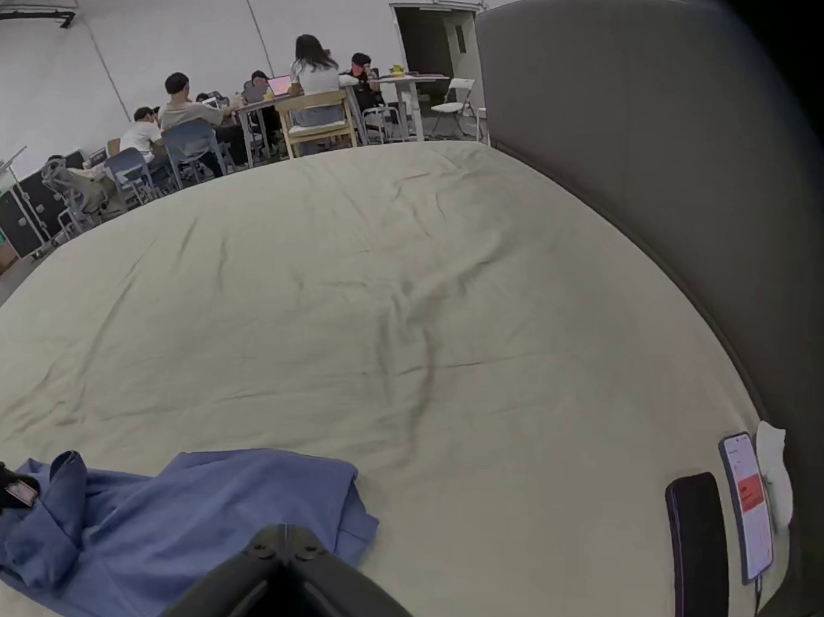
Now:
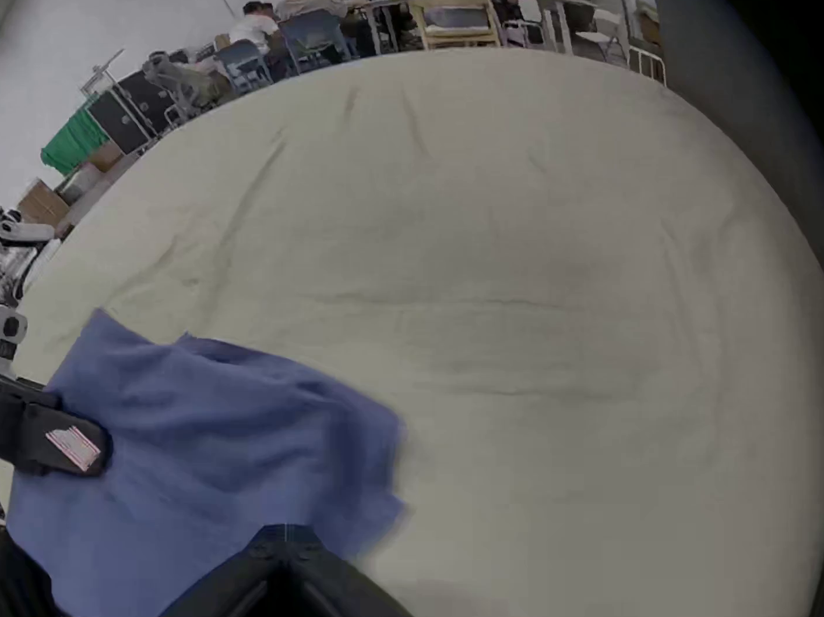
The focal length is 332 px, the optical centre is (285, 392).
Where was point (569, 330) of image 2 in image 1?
[279, 407]
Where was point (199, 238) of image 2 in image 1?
[67, 367]
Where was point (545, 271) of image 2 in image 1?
[272, 369]
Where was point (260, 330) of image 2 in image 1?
[99, 437]
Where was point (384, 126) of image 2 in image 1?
[202, 261]
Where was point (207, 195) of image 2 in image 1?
[75, 327]
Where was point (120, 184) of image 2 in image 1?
[12, 302]
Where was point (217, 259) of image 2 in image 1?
[77, 386]
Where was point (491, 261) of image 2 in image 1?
[237, 370]
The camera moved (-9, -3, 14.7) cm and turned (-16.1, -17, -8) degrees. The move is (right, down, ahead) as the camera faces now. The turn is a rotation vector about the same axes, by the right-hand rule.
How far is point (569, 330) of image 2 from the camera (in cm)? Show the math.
Match in image 1: (279, 407)
Lens distortion: too large to triangulate
Depth ≈ 16.2 cm
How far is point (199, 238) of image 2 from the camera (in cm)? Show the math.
Match in image 1: (67, 367)
Lens distortion: too large to triangulate
Depth ≈ 40.6 cm
